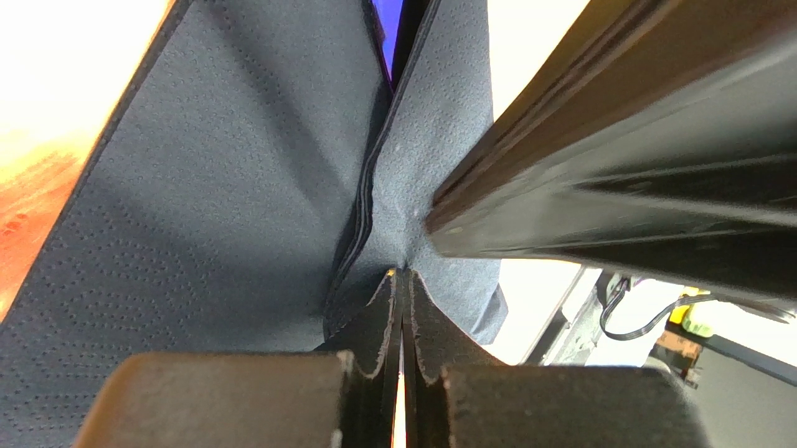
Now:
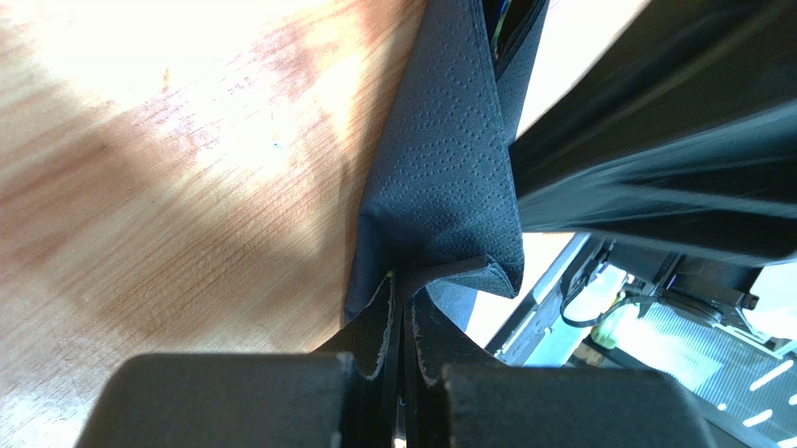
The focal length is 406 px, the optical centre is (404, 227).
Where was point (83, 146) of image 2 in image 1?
out of view
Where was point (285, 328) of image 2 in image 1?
hidden
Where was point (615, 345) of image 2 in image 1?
[712, 332]
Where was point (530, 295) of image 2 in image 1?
[560, 312]
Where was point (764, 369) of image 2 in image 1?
out of view
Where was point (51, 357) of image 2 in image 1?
out of view
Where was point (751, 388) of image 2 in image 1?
out of view
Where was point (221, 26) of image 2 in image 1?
out of view
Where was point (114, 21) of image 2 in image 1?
out of view
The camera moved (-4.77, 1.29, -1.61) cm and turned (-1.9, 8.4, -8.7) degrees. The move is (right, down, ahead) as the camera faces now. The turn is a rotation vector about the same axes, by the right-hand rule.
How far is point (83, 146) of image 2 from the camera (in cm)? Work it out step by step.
In image 1: out of view, so can't triangulate
Depth by eye ≈ 6.3 cm
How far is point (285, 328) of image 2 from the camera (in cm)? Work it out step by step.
In image 1: hidden, so can't triangulate
Depth by eye ≈ 12.1 cm
